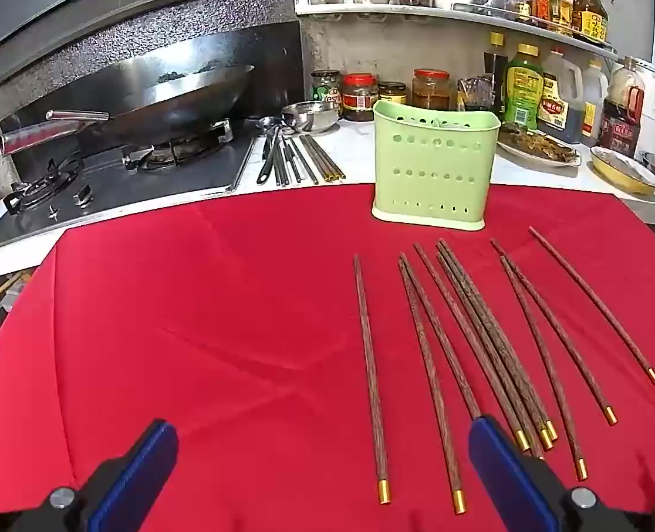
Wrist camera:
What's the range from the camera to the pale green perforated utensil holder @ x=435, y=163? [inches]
15.1 inches.
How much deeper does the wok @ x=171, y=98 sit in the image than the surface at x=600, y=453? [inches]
12.3 inches.
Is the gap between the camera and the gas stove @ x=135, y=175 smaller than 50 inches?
Yes.
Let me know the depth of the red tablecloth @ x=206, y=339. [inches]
12.1 inches.
